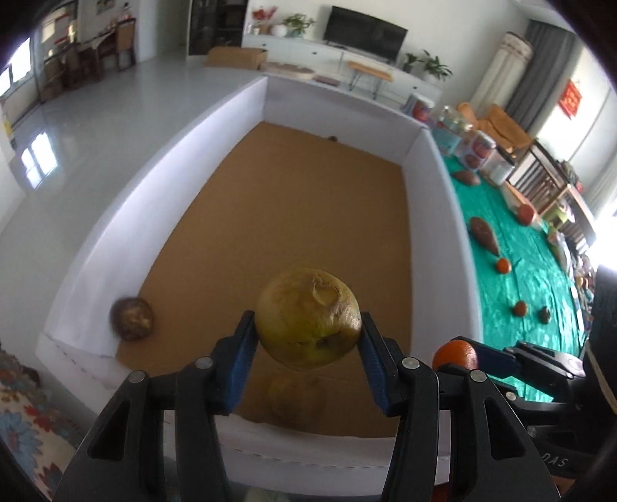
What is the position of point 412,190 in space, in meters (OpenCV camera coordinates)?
(0.168, -0.103, 0.339)

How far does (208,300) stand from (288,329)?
137 mm

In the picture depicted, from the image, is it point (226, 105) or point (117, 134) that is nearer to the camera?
point (226, 105)

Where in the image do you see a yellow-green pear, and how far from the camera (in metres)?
(309, 315), 0.099 metres

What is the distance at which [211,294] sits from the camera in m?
0.210

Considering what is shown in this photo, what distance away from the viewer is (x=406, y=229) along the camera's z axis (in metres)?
0.317

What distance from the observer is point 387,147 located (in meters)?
0.385

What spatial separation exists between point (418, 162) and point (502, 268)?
0.817 feet

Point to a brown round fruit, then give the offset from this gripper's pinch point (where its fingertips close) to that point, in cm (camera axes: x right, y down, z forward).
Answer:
[132, 319], offset (-14.4, 1.8, 2.4)

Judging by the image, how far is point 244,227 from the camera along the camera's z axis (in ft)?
0.843

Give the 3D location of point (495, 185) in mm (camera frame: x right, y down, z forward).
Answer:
(576, -213, 528)

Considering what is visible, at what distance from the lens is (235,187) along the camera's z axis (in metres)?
0.285

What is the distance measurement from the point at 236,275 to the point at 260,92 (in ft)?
0.990

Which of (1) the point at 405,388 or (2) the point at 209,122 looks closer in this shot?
(1) the point at 405,388

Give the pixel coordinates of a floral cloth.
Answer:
(23, 417)

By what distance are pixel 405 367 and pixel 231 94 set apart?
33.9 centimetres

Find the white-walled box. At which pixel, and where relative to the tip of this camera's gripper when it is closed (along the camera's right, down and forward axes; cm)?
[247,100], offset (-8.6, -26.2, 15.9)

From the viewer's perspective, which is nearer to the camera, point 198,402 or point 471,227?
point 198,402

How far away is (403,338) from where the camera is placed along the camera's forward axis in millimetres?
229

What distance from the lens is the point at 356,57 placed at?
189.6 centimetres

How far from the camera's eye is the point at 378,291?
0.253 meters

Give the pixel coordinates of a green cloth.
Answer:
[528, 247]
